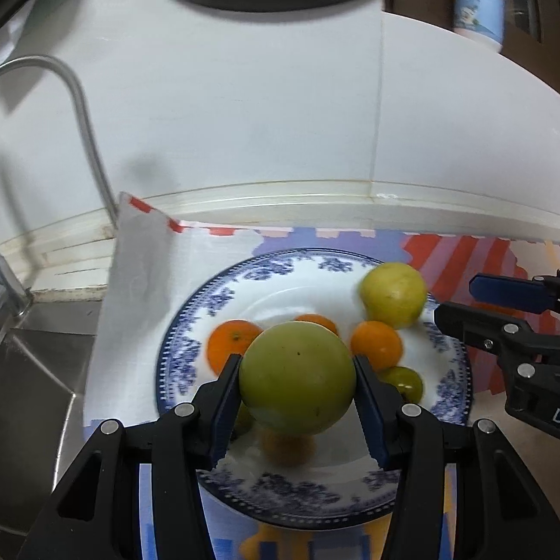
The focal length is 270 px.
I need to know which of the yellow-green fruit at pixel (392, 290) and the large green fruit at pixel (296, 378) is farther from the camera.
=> yellow-green fruit
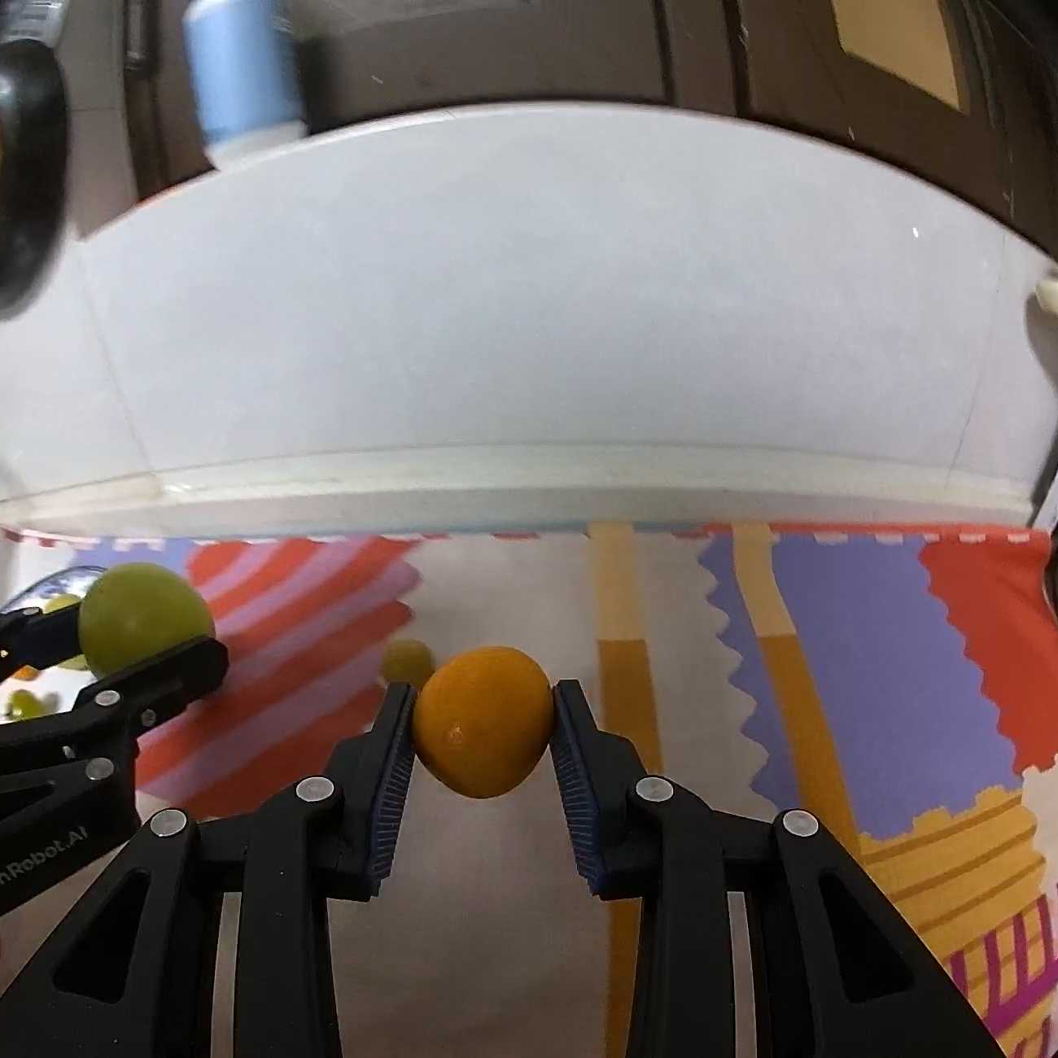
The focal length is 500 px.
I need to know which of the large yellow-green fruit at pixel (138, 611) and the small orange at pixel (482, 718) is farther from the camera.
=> large yellow-green fruit
